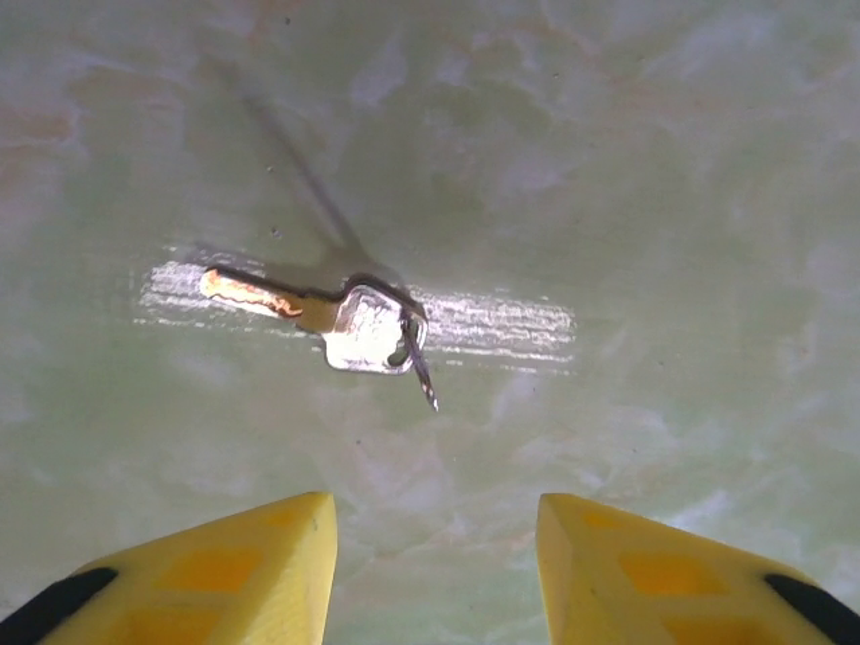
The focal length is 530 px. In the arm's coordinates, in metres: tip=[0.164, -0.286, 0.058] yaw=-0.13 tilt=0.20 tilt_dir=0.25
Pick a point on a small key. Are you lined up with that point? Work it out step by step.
Small key: at (368, 325)
Spot straight below the gripper: (405, 365)
Gap right in the picture ≈ -0.008 m
Gap up in the picture ≈ 0.011 m
Picture right, in the arm's axes = (cos(yaw), sin(yaw)) = (cos(-0.13), sin(-0.13)) = (0.992, -0.130)
Picture up, in the arm's axes = (-sin(yaw), cos(yaw)) = (0.130, 0.992)
Move = gap right · picture right + gap up · picture up = -0.008 · (0.992, -0.130) + 0.011 · (0.130, 0.992) = (-0.007, 0.012) m
Target = tip + move = (0.164, -0.286) + (-0.007, 0.012) = (0.157, -0.274) m
Length of the move = √((-0.007)² + 0.012²) = 0.014 m
Lined up (within 0.02 m)? 0.014 < 0.02, so yes
